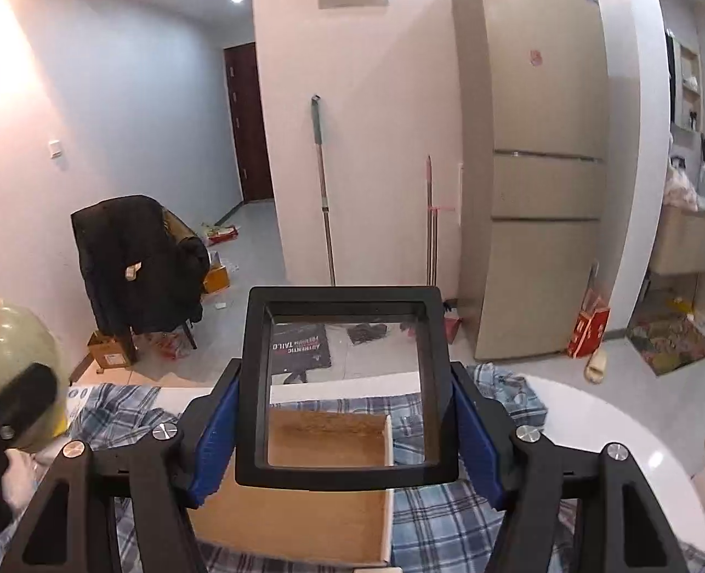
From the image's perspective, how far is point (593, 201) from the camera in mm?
1060

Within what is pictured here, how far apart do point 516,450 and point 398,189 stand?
1.596 metres

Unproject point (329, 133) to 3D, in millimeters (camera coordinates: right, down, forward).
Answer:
(-104, -716, 1465)

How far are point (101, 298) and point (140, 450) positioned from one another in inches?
63.86

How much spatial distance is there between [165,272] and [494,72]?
1.508 m

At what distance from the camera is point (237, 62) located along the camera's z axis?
11.188 feet

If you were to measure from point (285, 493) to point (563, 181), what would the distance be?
4.198ft

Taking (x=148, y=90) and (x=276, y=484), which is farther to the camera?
(x=148, y=90)

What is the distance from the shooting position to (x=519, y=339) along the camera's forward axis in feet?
4.605

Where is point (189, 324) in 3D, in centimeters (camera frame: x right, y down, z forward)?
(-90.8, 22.0, 172.8)

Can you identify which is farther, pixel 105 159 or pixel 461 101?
pixel 105 159

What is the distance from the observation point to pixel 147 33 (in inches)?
72.61

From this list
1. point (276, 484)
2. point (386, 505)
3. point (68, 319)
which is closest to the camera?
point (276, 484)

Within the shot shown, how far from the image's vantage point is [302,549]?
0.264 metres

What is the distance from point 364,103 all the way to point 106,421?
1517 millimetres

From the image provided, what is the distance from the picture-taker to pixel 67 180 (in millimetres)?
1387

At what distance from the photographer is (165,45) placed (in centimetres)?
214.7

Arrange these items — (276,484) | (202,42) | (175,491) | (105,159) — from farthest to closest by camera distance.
(202,42) > (105,159) > (276,484) > (175,491)

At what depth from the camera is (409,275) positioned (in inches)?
70.28

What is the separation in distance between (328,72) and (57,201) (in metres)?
1.653

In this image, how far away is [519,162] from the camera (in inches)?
40.46

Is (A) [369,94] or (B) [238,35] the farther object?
(B) [238,35]

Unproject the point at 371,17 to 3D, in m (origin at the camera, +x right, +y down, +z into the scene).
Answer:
(0.100, -1.226, 1.178)
